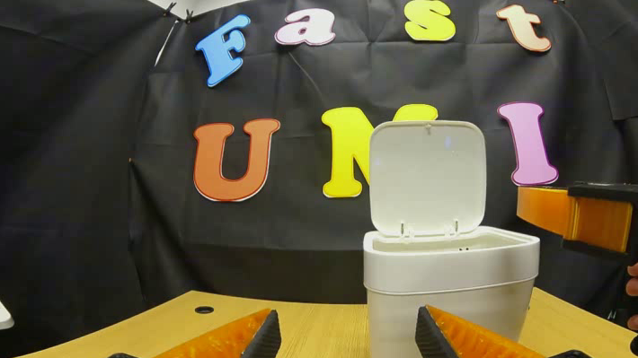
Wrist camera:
Which would the camera see as farther away: pixel (x=172, y=104) or the white desktop bin at (x=408, y=336)? Answer: pixel (x=172, y=104)
Looking at this photo, what's the depth of pixel (x=447, y=165) (cm)? Answer: 43.6
Need to know if pixel (x=182, y=105) is further from the camera than pixel (x=517, y=59). Answer: yes
Compute the depth of pixel (x=332, y=45) in camera coordinates. Answer in cm. Answer: 95.1
Depth of pixel (x=234, y=216) from the viewer (cm)? Answer: 87.0
what is distance of pixel (x=208, y=141) to the camera
Answer in cm. Answer: 96.8
Pixel (x=208, y=141) and the white desktop bin at (x=408, y=336): distance (cm)? Answer: 93.9
Estimate, in the real 3D scene, the distance from pixel (x=517, y=59) to pixel (x=234, y=216). Answer in cm. Answer: 114.2
